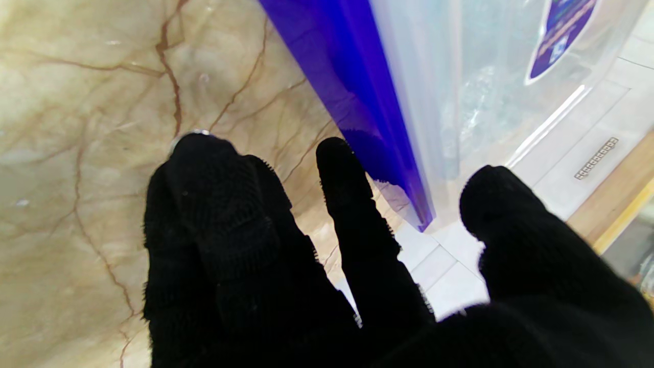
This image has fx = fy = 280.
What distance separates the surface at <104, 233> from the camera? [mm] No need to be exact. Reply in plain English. The surface at <104, 233> sits 119 mm from the camera.
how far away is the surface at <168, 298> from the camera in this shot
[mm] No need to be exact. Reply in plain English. From the viewpoint of this photo, the surface at <168, 298> is 71 mm away.
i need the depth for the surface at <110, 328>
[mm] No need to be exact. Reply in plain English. From the lens, the surface at <110, 328> is about 156 mm away.
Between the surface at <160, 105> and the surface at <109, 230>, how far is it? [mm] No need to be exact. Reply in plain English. Taking depth into account, the surface at <109, 230> and the surface at <160, 105> are 62 mm apart.
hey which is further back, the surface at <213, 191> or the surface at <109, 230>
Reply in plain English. From the camera's viewpoint, the farther of the surface at <213, 191> and the surface at <109, 230> is the surface at <109, 230>.
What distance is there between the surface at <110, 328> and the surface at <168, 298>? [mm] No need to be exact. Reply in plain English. The surface at <110, 328> and the surface at <168, 298> are 129 mm apart.
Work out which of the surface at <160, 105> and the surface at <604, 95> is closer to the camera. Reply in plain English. Between the surface at <160, 105> and the surface at <604, 95>, the one more in the foreground is the surface at <160, 105>.
